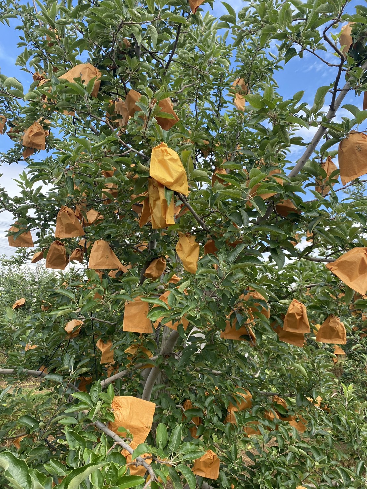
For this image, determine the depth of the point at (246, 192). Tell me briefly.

That's 1186 mm.

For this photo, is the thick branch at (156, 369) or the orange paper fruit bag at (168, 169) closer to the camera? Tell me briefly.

Pretty sure it's the orange paper fruit bag.

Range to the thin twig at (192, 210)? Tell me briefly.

The depth is 1251 mm.

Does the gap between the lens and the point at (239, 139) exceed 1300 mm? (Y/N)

Y

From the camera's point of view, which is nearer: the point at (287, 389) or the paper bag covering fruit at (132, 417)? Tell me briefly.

The paper bag covering fruit at (132, 417) is in front.

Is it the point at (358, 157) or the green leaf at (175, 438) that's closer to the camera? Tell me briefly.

It looks like the green leaf at (175, 438) is nearer.

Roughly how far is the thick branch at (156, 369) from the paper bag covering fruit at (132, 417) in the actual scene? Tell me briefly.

About 571 mm apart.

